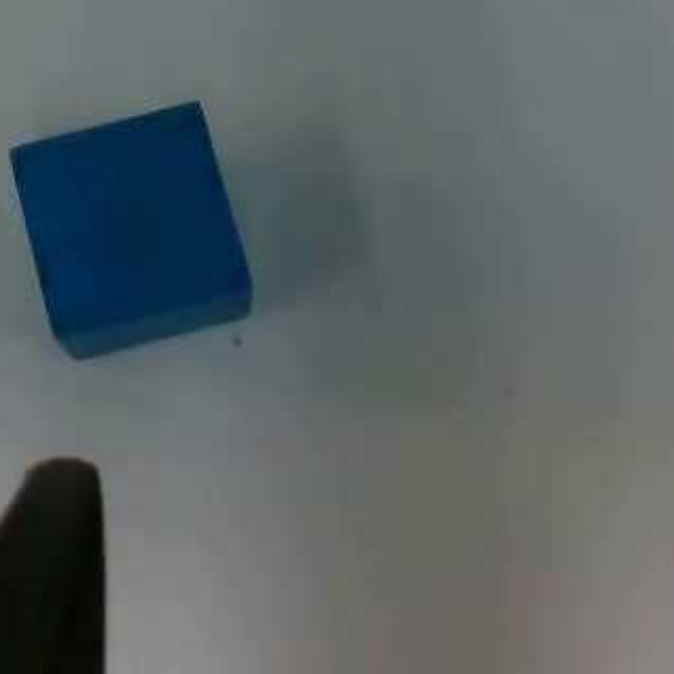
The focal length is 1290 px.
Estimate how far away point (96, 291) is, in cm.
30.3
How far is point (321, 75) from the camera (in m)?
0.365
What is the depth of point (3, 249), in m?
0.358
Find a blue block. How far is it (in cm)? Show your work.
Position in the image: (128, 225)
Edges: (32, 256), (231, 207)
Span in pixels = √((231 − 32)² + (256 − 207)²) = 205 px
Actual span ≈ 4.9 cm
Depth = focal length × actual span / span in pixels = 1290 × 4.9 / 205 = 30.8 cm
